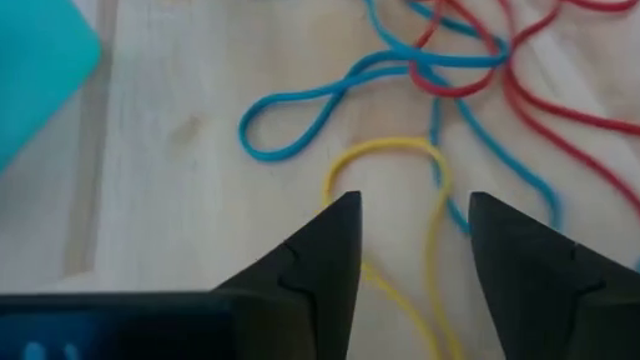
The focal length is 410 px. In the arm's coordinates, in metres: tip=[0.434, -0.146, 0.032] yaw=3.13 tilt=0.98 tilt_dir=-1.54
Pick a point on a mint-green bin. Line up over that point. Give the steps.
Mint-green bin: pixel (36, 36)
Going straight down, the gripper lands at: (418, 232)
Offset right in the image: about -0.135 m
Offset up in the image: about 0.068 m
Image right, in the arm's axes = (cos(yaw), sin(yaw)) = (cos(3.13), sin(3.13)) = (-1.000, 0.012)
Image up, in the arm's axes = (-sin(yaw), cos(yaw)) = (-0.012, -1.000)
Move = offset right * image right + offset up * image up = -0.135 * (-1.000, 0.012) + 0.068 * (-0.012, -1.000) = (0.134, -0.070) m
Goal = tip + move = (0.434, -0.146) + (0.134, -0.070) = (0.568, -0.216) m
Length of the move = sqrt(0.134^2 + (-0.070)^2) = 0.151 m
Already lined up (within 0.02 m)? 0.151 >= 0.02, so no
